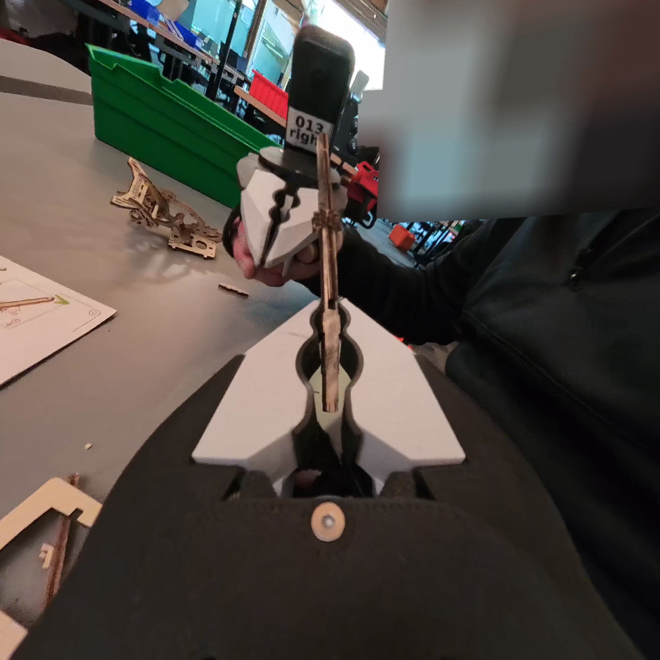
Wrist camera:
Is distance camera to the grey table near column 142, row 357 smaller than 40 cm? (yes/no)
Yes

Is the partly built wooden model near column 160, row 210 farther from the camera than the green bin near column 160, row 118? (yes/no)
No

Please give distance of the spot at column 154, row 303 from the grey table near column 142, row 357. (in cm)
Best guess: 6 cm.

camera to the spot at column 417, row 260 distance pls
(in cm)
It's about 481 cm away.

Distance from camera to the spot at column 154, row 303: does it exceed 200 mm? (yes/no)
Yes

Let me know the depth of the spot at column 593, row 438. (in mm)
Close to 156 mm.

